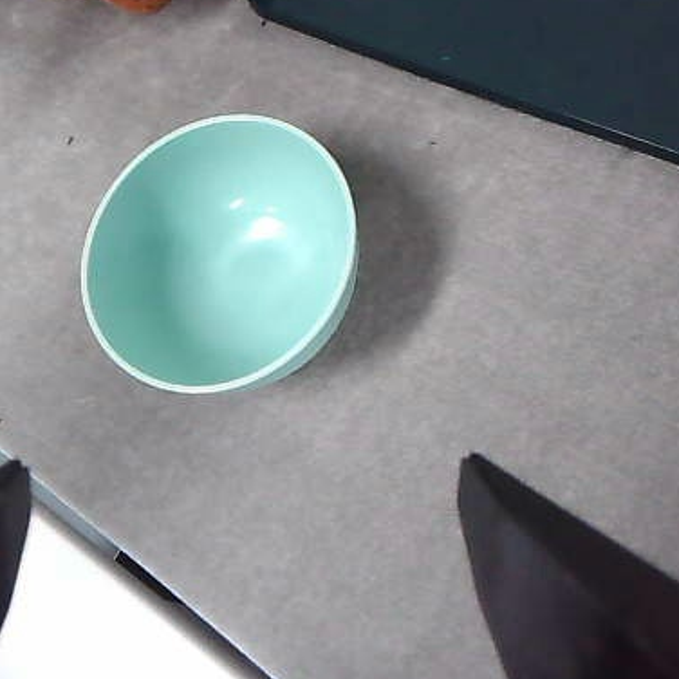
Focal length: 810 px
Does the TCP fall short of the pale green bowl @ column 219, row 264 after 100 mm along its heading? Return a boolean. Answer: True
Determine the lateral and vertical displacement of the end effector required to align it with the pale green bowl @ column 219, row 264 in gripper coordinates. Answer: Left by 12 mm, down by 57 mm
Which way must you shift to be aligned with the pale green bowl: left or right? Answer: Left
